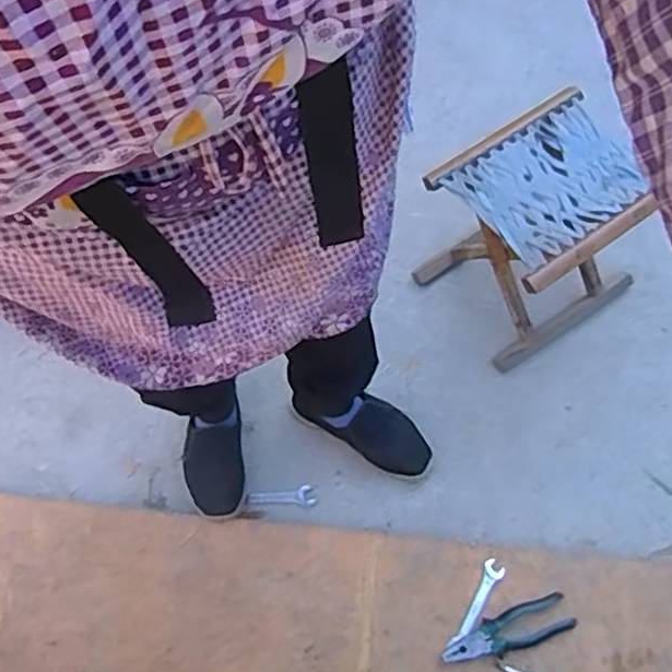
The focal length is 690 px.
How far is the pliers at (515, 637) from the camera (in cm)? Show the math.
Opposite edges: (441, 655), (562, 601)
True size across the view ≈ 18.8 cm
Apparent size = √((562 - 441)² + (655 - 601)²) = 133 px
Depth = focal length · true size / apparent size = 690 · 18.8 / 133 = 97.5 cm
